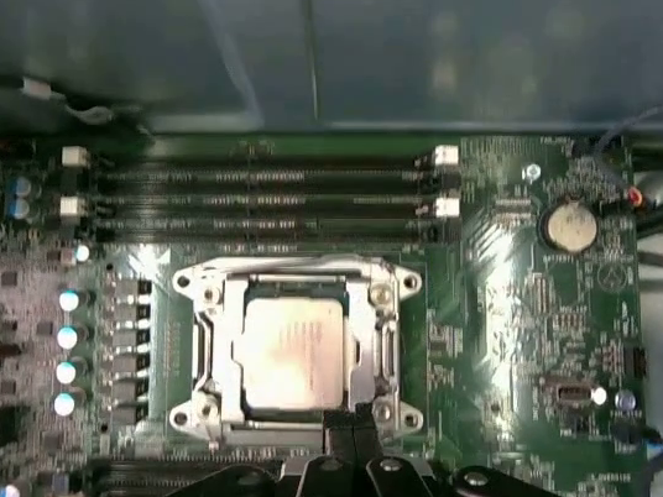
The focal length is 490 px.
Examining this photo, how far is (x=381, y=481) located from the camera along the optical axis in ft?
0.352

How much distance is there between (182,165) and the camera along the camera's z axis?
0.205 m

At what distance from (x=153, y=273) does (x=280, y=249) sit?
0.054 m

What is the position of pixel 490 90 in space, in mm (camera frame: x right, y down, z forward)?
(54, -54, 167)

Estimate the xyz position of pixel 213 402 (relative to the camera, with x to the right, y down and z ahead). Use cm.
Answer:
(-4.7, 6.1, 19.4)

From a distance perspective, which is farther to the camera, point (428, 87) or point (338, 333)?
point (338, 333)

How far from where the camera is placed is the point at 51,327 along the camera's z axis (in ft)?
0.661

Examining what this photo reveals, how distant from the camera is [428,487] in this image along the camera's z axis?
0.107 metres

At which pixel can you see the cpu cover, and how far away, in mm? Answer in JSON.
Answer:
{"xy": [376, 345], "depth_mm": 197}

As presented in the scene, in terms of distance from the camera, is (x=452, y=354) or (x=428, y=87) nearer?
(x=428, y=87)

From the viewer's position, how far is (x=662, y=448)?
0.589ft

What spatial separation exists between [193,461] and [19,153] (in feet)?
0.492

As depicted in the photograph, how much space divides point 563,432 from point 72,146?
9.37 inches

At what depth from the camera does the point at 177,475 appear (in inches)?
7.73

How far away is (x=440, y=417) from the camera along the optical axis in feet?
0.662

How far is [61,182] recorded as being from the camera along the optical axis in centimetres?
20.6

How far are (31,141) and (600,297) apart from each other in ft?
0.823

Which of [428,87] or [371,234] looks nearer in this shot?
[428,87]
